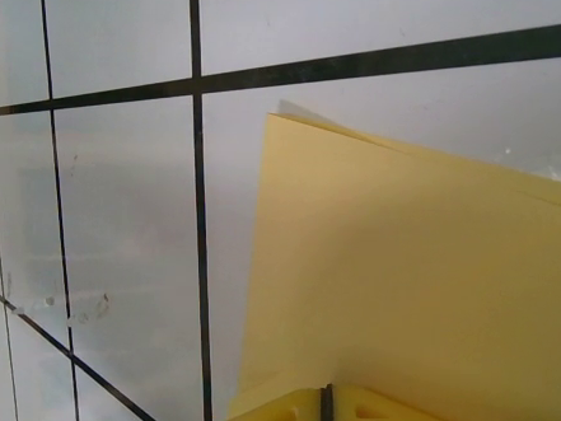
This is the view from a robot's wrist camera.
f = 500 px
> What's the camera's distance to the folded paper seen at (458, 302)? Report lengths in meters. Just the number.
0.073
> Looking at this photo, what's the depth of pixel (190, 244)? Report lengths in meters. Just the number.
0.129
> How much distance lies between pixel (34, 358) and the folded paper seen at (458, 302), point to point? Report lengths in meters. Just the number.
0.238
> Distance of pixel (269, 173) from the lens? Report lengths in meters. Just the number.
0.103
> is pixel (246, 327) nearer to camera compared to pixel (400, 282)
no
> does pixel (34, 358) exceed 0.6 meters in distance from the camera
no
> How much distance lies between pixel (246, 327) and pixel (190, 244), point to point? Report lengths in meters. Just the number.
0.028
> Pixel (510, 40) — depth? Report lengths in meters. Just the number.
0.064
